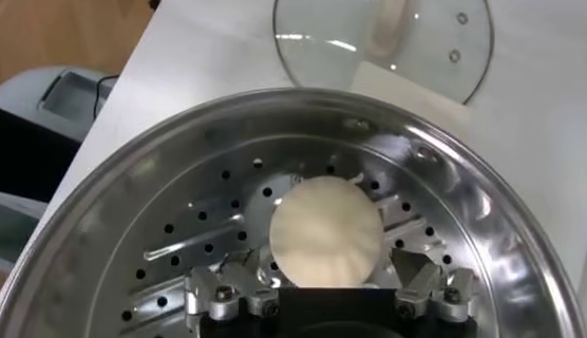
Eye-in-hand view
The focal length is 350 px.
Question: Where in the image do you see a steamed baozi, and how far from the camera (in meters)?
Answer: [325, 233], 0.21 m

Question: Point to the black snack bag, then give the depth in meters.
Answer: Can't see any black snack bag.

